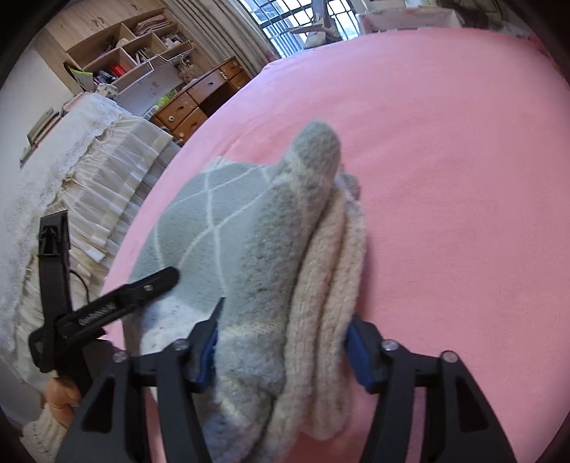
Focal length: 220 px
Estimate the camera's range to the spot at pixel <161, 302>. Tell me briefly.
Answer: Roughly 14.1 cm from the viewpoint.
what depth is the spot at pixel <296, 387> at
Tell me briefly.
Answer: 7.3 cm or so.
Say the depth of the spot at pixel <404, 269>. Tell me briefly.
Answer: It's 13.6 cm away.
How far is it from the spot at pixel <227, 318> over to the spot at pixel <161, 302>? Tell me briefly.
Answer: Straight line: 9.1 cm.
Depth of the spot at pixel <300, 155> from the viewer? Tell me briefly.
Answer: Its depth is about 9.7 cm.
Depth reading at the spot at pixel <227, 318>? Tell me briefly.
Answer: Roughly 8.3 cm.
